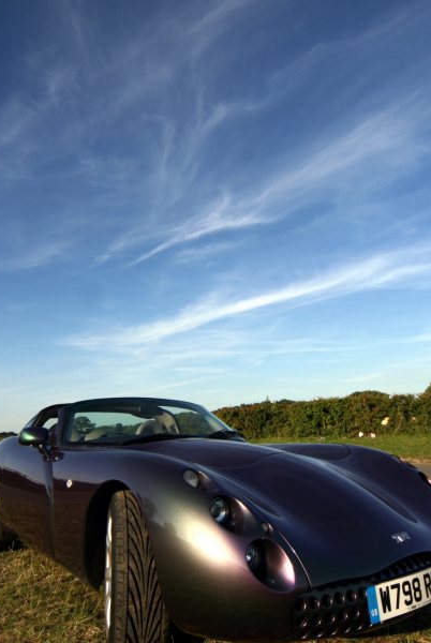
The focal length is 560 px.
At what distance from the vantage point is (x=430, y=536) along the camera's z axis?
253 cm

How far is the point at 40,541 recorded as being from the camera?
3.36 m

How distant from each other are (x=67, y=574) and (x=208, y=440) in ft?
4.88

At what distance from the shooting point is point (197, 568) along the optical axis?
207cm

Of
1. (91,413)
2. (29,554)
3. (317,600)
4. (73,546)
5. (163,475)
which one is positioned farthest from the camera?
(29,554)

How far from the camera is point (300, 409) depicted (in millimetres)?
22426

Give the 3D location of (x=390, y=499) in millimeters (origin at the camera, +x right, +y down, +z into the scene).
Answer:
(904, 925, 2838)

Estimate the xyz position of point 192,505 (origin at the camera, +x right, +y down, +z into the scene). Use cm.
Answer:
(-9, 73, 220)

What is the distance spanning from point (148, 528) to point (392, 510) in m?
1.20

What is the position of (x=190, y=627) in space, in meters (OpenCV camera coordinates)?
(-0.10, 1.17, 2.11)

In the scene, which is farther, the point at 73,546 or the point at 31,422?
the point at 31,422

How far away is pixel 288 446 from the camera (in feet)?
11.7

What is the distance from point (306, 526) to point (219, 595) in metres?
0.47

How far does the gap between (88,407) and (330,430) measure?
62.1ft

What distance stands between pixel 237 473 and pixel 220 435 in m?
1.17

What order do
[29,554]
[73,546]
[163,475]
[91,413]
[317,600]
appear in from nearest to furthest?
1. [317,600]
2. [163,475]
3. [73,546]
4. [91,413]
5. [29,554]

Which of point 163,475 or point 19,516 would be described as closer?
point 163,475

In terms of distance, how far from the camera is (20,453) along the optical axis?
4.07 m

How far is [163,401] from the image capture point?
4.12 metres

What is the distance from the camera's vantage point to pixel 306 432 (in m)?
22.2

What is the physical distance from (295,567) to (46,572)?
2.47 metres

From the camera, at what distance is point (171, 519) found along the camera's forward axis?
2212mm

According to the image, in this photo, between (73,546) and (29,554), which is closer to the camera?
(73,546)
